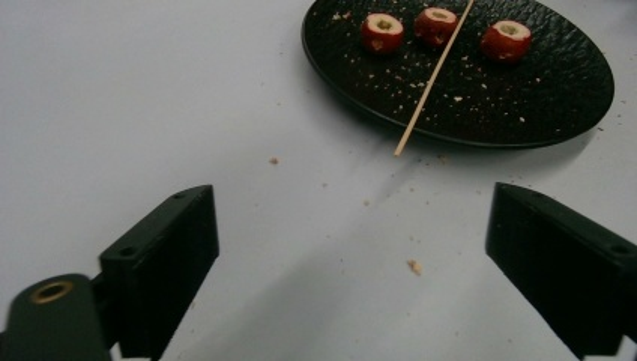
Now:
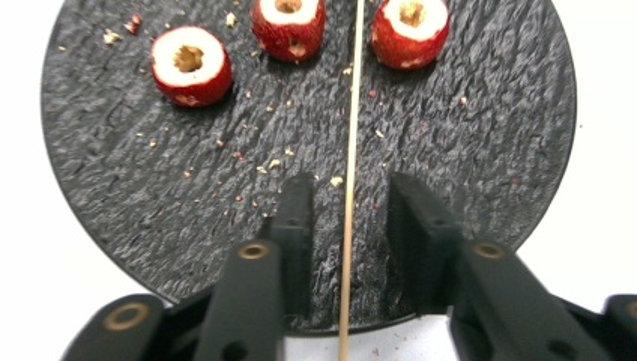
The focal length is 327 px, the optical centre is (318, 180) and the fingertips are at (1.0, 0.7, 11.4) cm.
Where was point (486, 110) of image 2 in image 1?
[553, 86]
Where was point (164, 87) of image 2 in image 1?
[369, 34]
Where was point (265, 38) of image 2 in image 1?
[424, 27]
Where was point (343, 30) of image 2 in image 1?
[462, 43]
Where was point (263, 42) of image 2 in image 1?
[421, 31]
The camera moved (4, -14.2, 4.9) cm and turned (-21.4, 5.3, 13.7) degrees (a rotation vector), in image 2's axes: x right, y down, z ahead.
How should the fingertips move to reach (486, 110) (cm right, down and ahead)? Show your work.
Same point in image 1: (553, 86)
Lens distortion: small
Corrected for the turn = (553, 86) rotated by (21.4, -5.3, -13.7) degrees = (510, -122)
Shift in y = -122 - 110 = -232 px
Pixels from centre = -122 - 180 = -302 px
Depth = (focal length × move down - pixels from centre × move ahead) / shift = (327 × (-14.2) - (-302) × 4.9) / (-232) = (-4643.4 - (-1479.8)) / (-232) = -3163.6 / (-232) = 13.6 cm
Right of the camera = (x - centre x) × depth / focal length = (486 - 318) × 13.6 / 327 = 7.0 cm
Down from the camera = (y - centre y) × depth / focal length = (110 - 180) × 13.6 / 327 = -2.9 cm
From the fingertips = (right, down, depth) - fingertips = (7.0, -2.9, 13.6) - (1.0, 0.7, 11.4) = (6.0, -3.6, 2.2) cm
If I closed now, would that point be between the fingertips? no
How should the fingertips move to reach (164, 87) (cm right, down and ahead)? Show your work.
Same point in image 1: (369, 34)
Lens distortion: small
Corrected for the turn = (369, 34) rotated by (21.4, -5.3, -13.7) degrees = (285, -157)
Shift in y = -157 - 87 = -244 px
Pixels from centre = -157 - 180 = -337 px
Depth = (focal length × move down - pixels from centre × move ahead) / shift = (327 × (-14.2) - (-337) × 4.9) / (-244) = (-4643.4 - (-1651.3)) / (-244) = -2992.1 / (-244) = 12.3 cm
Right of the camera = (x - centre x) × depth / focal length = (164 - 318) × 12.3 / 327 = -5.8 cm
Down from the camera = (y - centre y) × depth / focal length = (87 - 180) × 12.3 / 327 = -3.5 cm
From the fingertips = (right, down, depth) - fingertips = (-5.8, -3.5, 12.3) - (1.0, 0.7, 11.4) = (-6.8, -4.2, 0.9) cm
If I closed now, would that point be between the fingertips? no
